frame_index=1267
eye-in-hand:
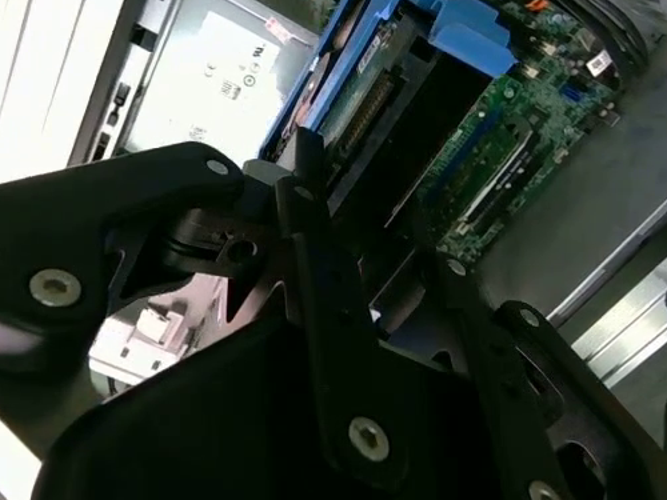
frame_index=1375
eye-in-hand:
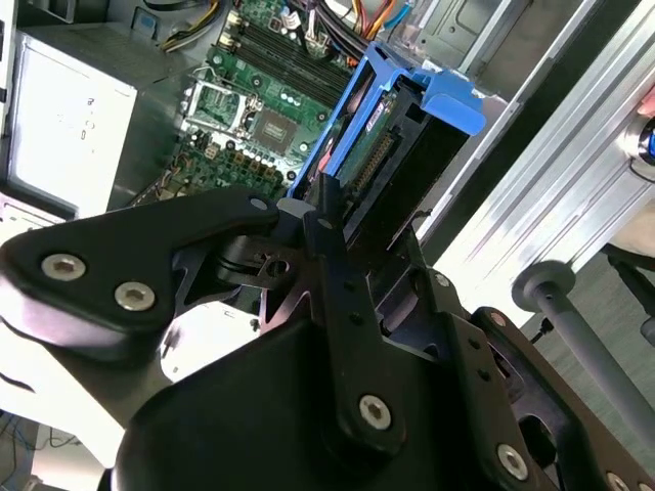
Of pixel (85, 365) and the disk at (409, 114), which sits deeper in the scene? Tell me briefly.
The disk at (409, 114) is the more distant one.
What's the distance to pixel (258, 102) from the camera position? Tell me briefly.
16.5 inches, roughly.
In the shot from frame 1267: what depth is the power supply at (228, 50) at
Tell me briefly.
11.2 inches, roughly.
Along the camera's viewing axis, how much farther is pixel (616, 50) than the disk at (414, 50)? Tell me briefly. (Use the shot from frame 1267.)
Something like 9.2 inches.
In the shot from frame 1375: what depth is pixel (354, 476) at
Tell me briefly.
Close to 2.4 inches.
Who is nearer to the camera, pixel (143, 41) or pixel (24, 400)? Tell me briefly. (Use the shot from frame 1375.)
pixel (24, 400)
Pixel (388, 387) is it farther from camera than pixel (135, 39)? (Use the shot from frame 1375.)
nope
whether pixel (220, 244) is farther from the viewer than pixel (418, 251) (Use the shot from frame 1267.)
nope
